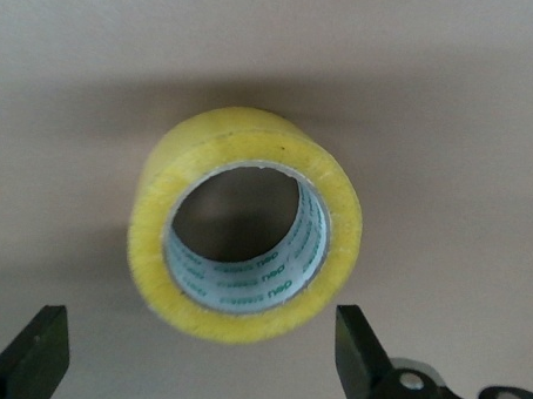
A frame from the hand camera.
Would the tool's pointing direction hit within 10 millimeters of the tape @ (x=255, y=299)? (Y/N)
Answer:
N
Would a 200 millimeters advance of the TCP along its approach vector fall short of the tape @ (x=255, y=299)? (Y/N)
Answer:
N
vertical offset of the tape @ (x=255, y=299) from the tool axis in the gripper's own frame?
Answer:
22 millimeters down
